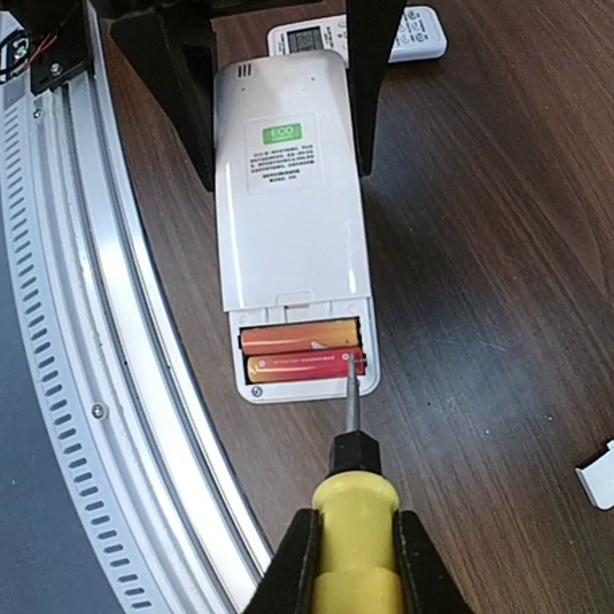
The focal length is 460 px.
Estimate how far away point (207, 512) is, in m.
0.259
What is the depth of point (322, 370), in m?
0.161
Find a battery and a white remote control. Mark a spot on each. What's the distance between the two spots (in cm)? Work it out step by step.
Battery: at (317, 365), depth ≈ 16.1 cm
White remote control: at (420, 40), depth ≈ 29.7 cm
Difference in the image plane ≈ 21.9 cm
Depth difference = 29.7 − 16.1 = 13.6 cm
Straight-line distance = √(difference in the image plane² + depth difference²) = √(21.9² + 13.6²) = 25.8 cm
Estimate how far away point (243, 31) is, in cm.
33.5
